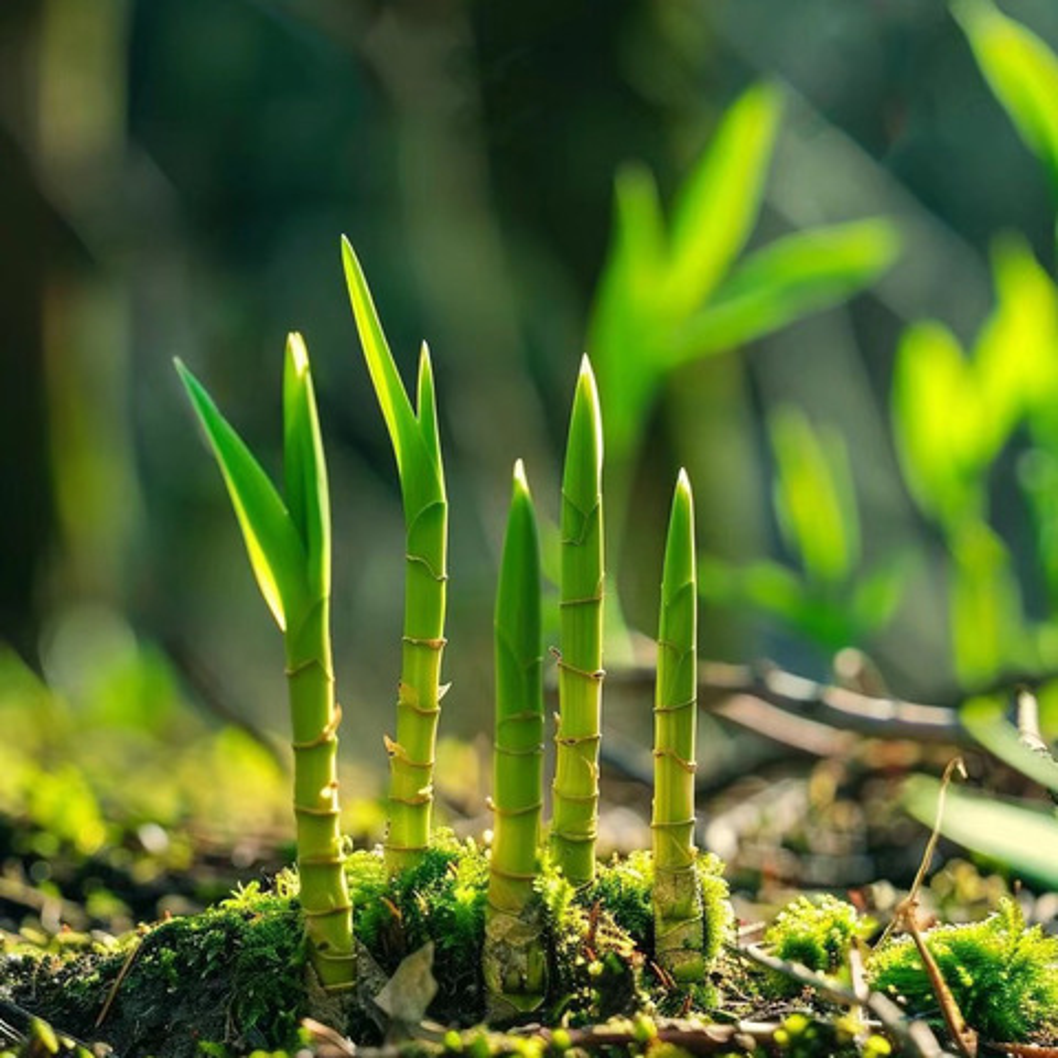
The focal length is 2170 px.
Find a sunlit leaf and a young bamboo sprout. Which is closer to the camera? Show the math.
Sunlit leaf: pixel (631, 309), depth ≈ 75.4 cm
Young bamboo sprout: pixel (305, 635), depth ≈ 41.8 cm
Depths: 41.8 < 75.4
Answer: young bamboo sprout
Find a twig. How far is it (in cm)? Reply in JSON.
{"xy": [814, 702], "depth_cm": 67.6}
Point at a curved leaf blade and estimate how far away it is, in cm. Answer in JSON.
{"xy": [254, 510], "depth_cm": 40.6}
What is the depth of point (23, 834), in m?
0.643
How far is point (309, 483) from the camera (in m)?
0.410
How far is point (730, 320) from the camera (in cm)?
73.5
